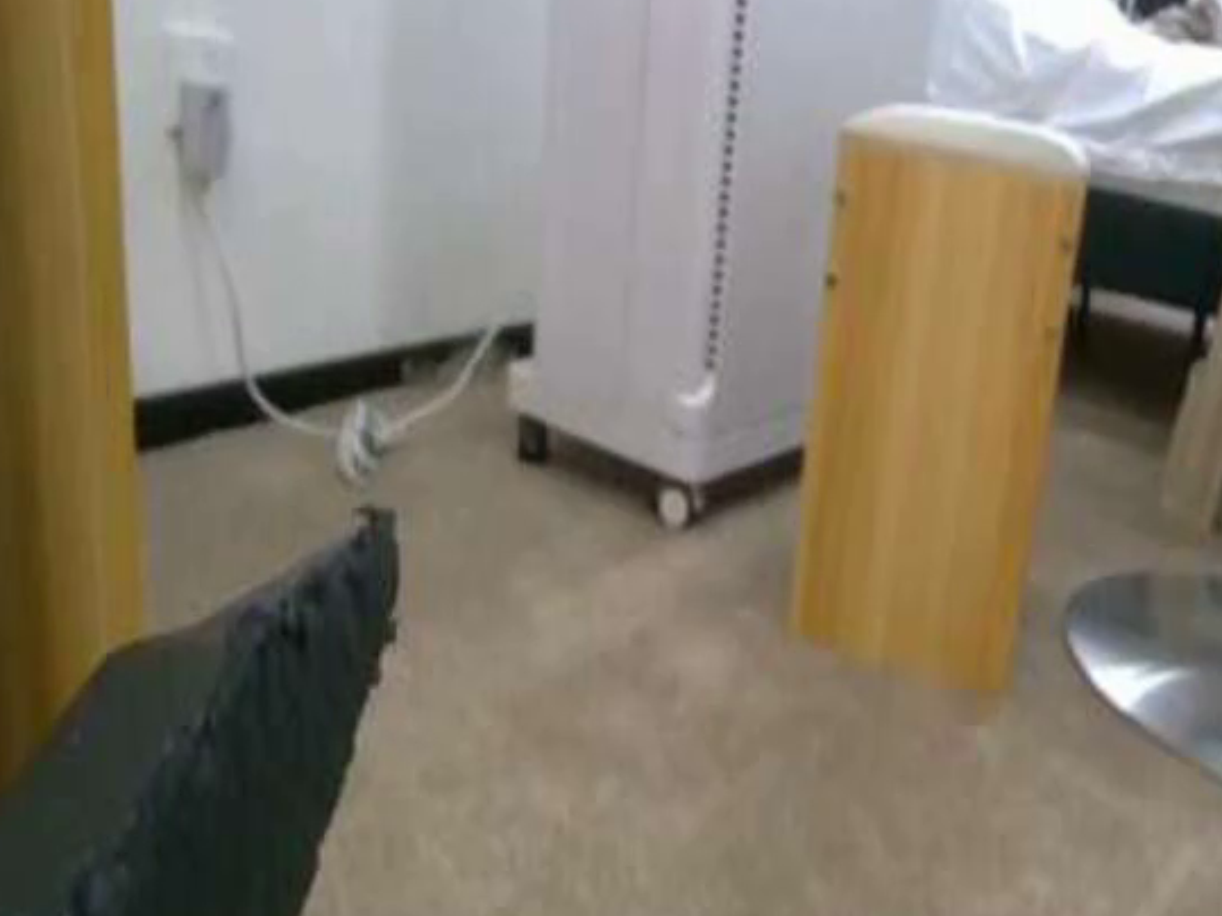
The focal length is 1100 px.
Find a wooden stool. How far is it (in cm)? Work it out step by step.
Pixel: (942, 382)
Endpoints: (814, 379), (1052, 413)
Size in pixels = √((1052 − 814)² + (413 − 379)²) = 240 px
Actual size ≈ 23.3 cm
Depth = focal length × actual size / size in pixels = 1100 × 23.3 / 240 = 106.8 cm
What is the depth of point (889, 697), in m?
1.13
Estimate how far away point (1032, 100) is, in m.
2.30
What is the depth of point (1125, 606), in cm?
136.1
